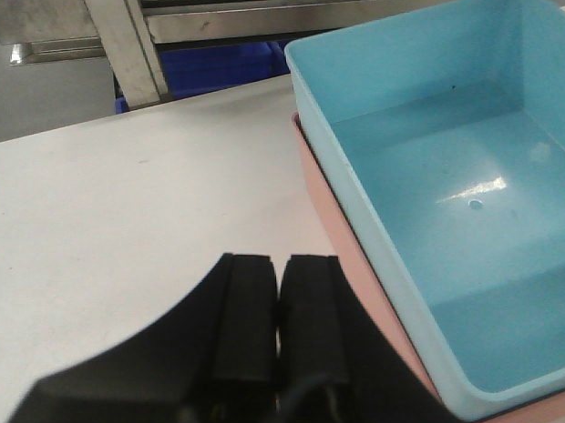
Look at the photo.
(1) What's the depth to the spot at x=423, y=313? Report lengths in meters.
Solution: 0.217m
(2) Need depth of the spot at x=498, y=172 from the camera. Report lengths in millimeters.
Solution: 402mm
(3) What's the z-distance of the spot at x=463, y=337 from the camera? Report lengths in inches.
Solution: 13.1in
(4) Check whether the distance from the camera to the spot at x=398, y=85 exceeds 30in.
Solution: No
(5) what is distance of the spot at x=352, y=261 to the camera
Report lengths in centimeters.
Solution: 36.5cm
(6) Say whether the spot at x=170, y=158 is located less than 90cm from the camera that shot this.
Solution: Yes
